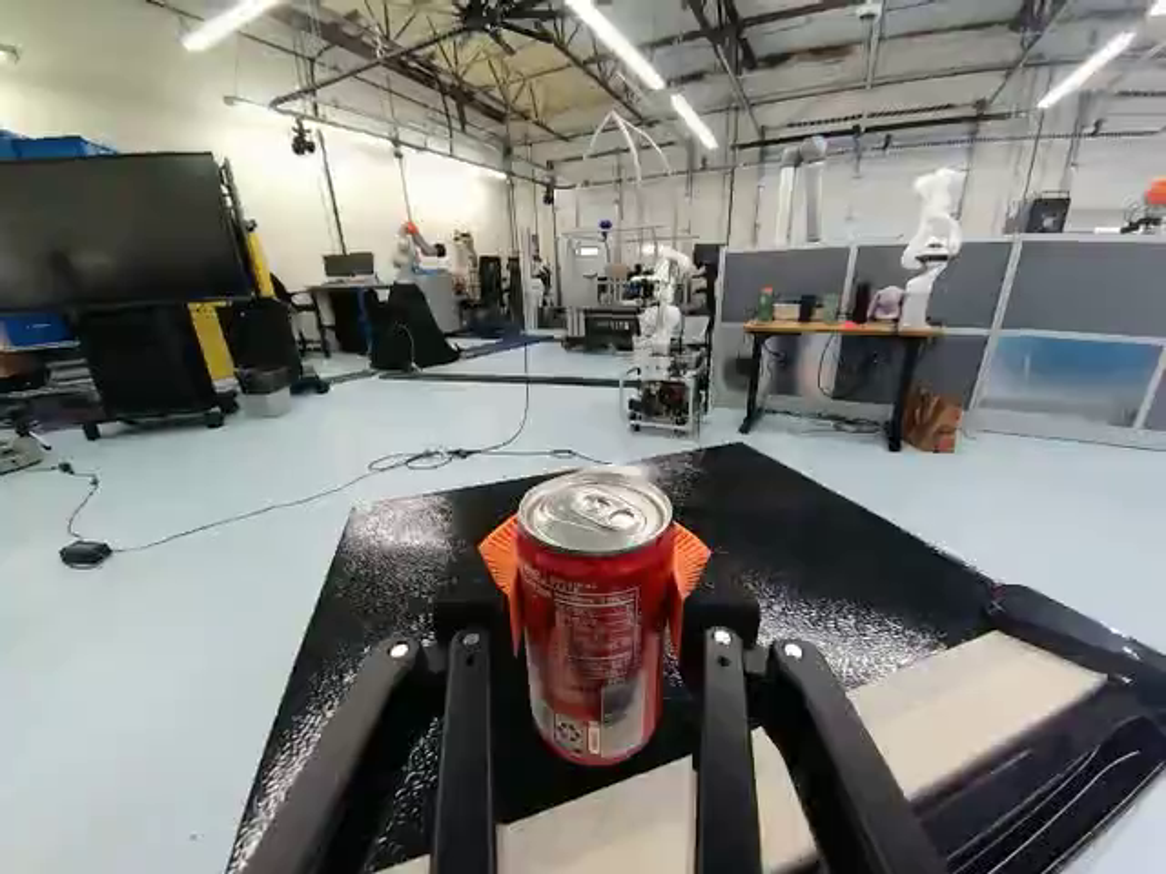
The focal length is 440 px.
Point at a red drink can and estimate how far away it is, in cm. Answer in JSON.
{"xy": [594, 640], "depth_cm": 15.0}
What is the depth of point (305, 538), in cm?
183.5
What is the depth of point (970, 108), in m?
6.081
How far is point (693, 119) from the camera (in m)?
5.915
